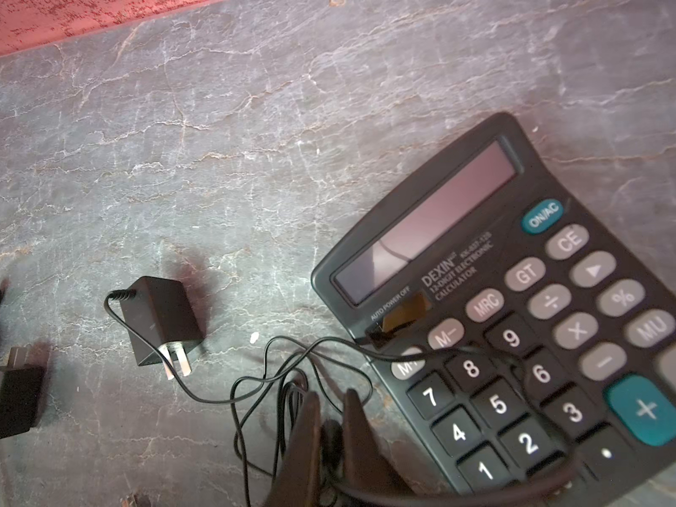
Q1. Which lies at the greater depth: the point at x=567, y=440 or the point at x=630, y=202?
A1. the point at x=630, y=202

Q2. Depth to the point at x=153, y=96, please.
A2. 27.1 cm

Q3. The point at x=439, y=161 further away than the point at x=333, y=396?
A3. no

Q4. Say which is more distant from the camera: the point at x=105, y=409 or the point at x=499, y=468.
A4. the point at x=105, y=409

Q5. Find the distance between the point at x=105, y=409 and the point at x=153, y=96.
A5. 26.4 cm

